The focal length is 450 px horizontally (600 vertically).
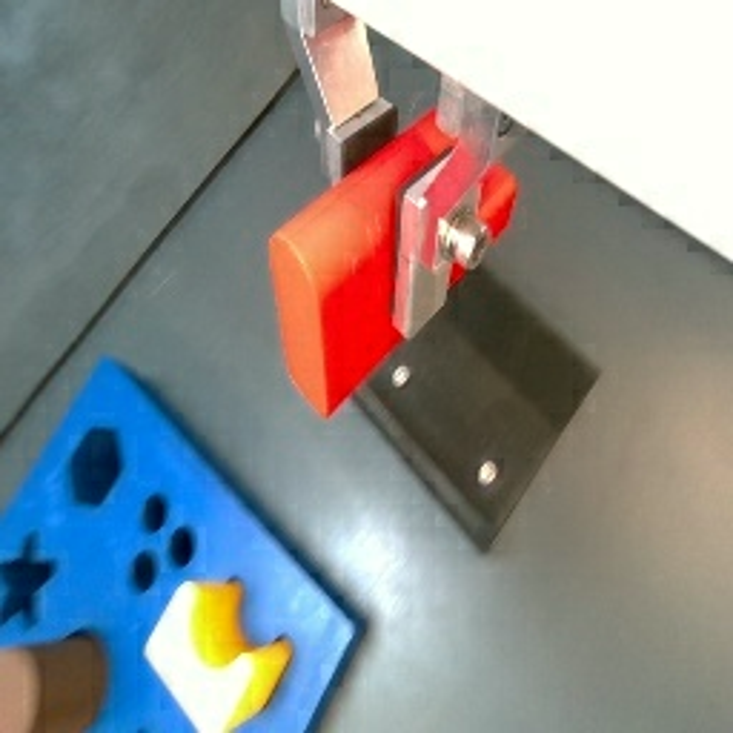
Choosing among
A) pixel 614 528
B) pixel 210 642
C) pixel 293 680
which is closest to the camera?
pixel 210 642

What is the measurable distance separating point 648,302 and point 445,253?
25.8 cm

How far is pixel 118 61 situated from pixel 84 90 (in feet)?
0.104

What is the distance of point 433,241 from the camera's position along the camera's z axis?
0.378ft

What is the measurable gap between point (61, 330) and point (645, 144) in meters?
0.431

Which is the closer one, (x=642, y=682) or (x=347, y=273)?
(x=347, y=273)

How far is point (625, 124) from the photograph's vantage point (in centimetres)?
6.3

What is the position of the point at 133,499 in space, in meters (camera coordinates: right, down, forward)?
(-0.145, 0.063, 0.287)

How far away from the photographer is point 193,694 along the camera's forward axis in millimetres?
201

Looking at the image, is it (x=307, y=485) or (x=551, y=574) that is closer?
(x=551, y=574)

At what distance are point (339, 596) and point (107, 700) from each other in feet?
0.465

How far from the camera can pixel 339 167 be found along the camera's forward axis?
132mm

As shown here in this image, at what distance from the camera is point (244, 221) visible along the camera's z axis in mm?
387

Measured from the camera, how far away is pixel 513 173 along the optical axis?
13.72 inches

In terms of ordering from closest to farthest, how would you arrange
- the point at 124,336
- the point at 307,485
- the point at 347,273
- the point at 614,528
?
1. the point at 347,273
2. the point at 614,528
3. the point at 307,485
4. the point at 124,336

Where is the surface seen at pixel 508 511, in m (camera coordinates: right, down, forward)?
(0.095, 0.067, 0.282)

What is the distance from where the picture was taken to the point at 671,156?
61mm

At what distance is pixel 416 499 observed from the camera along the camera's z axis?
30.1 centimetres

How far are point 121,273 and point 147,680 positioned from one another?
9.89 inches

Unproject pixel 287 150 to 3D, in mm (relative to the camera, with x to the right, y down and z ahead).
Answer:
(-62, -147, 398)

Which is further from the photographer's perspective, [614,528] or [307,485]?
[307,485]

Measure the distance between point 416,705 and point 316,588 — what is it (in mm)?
87

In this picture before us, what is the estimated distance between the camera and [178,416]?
1.122 ft
